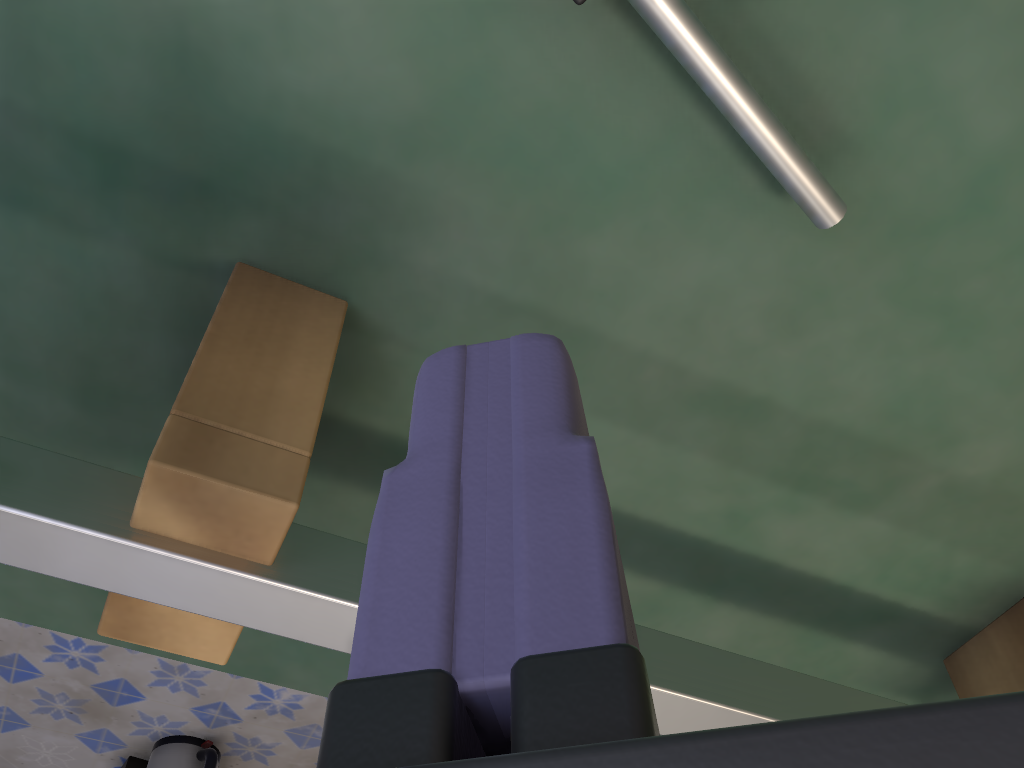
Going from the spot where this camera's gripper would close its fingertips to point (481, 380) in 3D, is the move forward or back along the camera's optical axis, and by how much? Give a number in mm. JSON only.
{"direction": "back", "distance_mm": 18}

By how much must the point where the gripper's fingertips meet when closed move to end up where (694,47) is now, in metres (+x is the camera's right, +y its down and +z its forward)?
(0.036, -0.076, 0.050)

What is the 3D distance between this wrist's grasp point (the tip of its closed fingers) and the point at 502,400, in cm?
2.3

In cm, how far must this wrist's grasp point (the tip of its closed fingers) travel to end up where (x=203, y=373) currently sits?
9.5

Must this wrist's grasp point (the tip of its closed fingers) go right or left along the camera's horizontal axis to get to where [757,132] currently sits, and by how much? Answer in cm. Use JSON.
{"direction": "right", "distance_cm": 5.1}

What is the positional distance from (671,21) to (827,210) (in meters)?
0.057

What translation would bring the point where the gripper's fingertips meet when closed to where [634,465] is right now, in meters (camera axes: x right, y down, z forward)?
(0.037, 0.017, 0.147)

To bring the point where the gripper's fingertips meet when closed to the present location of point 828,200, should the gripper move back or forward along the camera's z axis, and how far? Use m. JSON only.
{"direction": "forward", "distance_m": 0.071}

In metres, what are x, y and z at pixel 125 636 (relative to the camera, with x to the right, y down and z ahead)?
(-0.088, 0.058, 0.207)

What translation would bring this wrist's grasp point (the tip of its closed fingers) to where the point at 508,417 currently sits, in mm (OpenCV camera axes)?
(-1, -5, -25)

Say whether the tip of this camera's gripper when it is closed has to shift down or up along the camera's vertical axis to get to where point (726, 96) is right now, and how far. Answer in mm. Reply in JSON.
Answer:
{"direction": "up", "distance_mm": 68}

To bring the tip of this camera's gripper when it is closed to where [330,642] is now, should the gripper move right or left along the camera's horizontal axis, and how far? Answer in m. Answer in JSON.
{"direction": "left", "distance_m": 0.042}

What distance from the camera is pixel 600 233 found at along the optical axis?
0.228 m

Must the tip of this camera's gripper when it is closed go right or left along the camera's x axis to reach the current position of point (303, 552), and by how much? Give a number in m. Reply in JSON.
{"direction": "left", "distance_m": 0.047}

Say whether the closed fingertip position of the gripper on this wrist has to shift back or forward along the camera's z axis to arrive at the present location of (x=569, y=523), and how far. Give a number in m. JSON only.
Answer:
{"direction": "back", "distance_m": 0.041}

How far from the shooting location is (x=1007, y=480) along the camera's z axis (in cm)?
28.4

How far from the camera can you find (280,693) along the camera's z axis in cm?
184.1

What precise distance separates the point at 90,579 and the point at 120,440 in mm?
88

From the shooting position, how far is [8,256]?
0.231 m
